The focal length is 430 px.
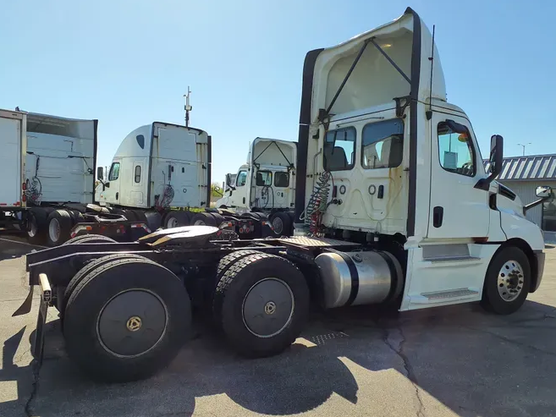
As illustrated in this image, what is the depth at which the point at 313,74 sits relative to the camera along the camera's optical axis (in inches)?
270

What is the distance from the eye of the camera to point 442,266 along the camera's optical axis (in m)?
5.50

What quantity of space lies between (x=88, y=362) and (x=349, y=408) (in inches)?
82.2

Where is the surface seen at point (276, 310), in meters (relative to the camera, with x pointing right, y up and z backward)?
(-0.02, -1.02, -4.32)

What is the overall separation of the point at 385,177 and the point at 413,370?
2.54 meters

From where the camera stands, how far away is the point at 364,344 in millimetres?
4865

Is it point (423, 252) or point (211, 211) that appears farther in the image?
point (211, 211)

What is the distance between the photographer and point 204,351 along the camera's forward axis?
4.41 m

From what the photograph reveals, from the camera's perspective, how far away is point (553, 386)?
157 inches

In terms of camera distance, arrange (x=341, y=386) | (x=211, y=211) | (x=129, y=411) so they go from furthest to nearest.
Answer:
(x=211, y=211) → (x=341, y=386) → (x=129, y=411)

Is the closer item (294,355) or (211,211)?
(294,355)

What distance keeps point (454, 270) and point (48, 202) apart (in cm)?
1203

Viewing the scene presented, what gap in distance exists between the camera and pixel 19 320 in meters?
5.15

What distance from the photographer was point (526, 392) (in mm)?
3838

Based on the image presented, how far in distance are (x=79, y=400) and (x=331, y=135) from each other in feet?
16.0

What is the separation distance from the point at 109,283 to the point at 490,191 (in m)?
5.05

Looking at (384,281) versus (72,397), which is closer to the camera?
(72,397)

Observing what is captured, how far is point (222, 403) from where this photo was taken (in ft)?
11.1

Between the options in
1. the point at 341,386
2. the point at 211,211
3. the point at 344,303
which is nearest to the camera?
the point at 341,386

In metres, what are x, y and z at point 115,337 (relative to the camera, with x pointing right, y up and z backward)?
(-1.33, -1.05, -3.54)

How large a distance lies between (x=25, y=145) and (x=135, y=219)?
331 cm

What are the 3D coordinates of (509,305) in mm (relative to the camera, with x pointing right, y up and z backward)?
(3349, -1406, -6269)

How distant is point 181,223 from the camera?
13235 millimetres
